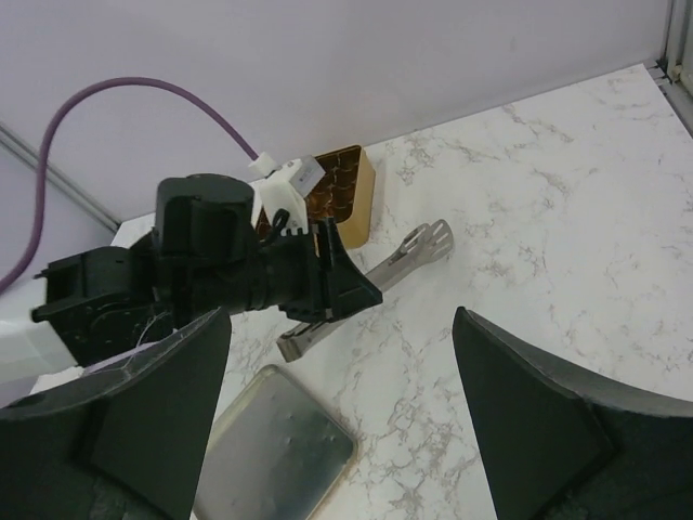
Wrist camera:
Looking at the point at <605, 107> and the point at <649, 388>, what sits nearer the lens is the point at <649, 388>.
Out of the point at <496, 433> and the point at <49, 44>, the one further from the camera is the point at <49, 44>.
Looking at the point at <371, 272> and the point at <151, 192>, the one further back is the point at <151, 192>.
